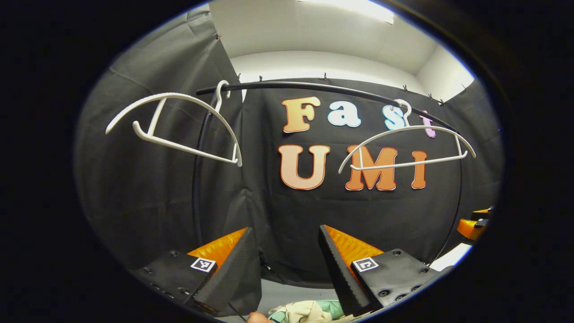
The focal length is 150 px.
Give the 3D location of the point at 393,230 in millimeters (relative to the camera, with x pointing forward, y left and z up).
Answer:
(645, -710, -506)

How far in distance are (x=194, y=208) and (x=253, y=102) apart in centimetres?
98.3

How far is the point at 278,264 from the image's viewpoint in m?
0.869

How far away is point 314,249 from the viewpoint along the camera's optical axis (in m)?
0.792

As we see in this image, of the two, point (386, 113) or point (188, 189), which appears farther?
point (386, 113)

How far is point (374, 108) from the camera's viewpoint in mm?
806

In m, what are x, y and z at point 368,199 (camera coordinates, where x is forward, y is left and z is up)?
(0.710, -0.481, -0.244)

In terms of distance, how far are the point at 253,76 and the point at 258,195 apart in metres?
1.388

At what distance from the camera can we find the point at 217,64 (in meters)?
0.539

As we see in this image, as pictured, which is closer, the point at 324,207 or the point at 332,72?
the point at 324,207

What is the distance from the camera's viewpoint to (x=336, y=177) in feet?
2.531

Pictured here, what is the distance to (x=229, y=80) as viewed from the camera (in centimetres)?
74.3

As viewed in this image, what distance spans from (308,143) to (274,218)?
0.587 meters

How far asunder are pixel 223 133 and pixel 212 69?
1.383ft

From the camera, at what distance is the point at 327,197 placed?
0.781 metres

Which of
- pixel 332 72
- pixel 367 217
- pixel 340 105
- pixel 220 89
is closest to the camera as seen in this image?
pixel 220 89

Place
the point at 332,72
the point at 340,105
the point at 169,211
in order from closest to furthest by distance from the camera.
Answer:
the point at 169,211 → the point at 340,105 → the point at 332,72

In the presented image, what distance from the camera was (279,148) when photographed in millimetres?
874

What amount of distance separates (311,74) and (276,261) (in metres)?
1.957

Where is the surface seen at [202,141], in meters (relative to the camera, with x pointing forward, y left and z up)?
(0.214, 0.145, 0.041)

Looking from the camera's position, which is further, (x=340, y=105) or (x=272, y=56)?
(x=272, y=56)

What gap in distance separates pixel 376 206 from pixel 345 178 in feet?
0.922

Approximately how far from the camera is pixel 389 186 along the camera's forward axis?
680 millimetres
